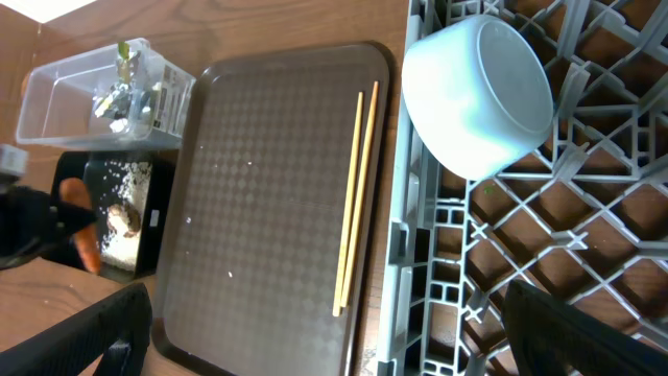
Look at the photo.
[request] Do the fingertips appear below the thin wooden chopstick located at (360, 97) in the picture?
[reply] yes
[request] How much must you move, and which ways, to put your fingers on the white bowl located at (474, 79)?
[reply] right: 8.5 cm, up: 4.5 cm and forward: 13.8 cm
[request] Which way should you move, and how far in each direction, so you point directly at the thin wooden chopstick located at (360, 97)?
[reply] right: 3.1 cm and up: 0.5 cm
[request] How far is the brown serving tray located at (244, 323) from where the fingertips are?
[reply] 34.7 cm
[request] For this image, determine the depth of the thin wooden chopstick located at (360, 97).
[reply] 37.5 cm
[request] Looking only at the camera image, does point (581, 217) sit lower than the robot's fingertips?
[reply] no
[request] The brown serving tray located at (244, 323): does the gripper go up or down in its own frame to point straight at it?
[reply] down
